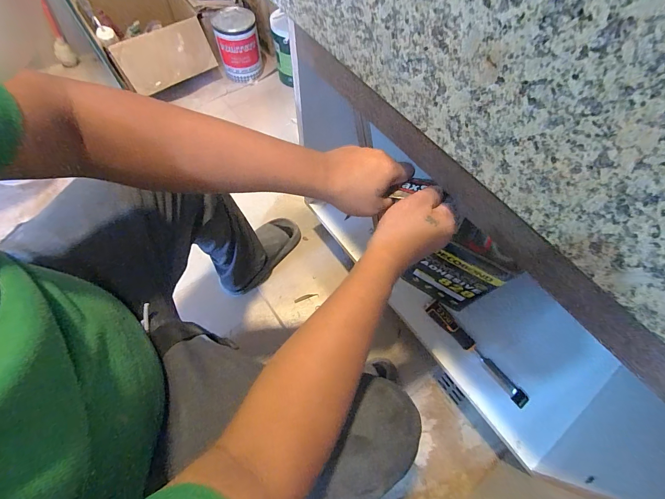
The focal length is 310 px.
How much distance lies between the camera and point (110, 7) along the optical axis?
1305 mm

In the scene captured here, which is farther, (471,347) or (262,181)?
(471,347)

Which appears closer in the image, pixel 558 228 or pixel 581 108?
pixel 581 108

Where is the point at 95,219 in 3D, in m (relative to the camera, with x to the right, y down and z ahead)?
(-0.320, -0.040, 0.419)

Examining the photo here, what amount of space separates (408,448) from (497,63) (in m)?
0.35

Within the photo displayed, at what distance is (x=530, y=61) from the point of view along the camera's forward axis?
198 millimetres

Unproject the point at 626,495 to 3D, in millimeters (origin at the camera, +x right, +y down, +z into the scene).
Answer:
(405, 339, 428)

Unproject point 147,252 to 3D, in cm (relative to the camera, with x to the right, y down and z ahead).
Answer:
(-27.5, 0.4, 46.0)

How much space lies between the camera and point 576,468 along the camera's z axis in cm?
52.9

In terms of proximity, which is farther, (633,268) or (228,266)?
(228,266)

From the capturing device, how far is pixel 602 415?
598mm

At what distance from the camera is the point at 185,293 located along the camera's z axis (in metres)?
0.90

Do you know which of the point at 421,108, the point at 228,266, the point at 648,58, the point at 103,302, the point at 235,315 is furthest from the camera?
the point at 235,315

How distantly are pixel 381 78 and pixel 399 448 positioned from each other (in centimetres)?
37.6

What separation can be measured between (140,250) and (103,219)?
0.06m

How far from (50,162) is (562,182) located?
415 millimetres

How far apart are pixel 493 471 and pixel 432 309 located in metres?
0.41

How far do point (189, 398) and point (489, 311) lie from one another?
0.67 m

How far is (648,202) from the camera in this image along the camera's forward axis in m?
0.19

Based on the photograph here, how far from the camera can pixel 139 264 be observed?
1.497ft

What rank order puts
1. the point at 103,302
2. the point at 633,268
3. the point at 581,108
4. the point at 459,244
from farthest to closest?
the point at 459,244 > the point at 103,302 > the point at 633,268 > the point at 581,108

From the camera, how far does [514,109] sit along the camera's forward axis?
222 mm

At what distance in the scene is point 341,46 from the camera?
1.105 feet
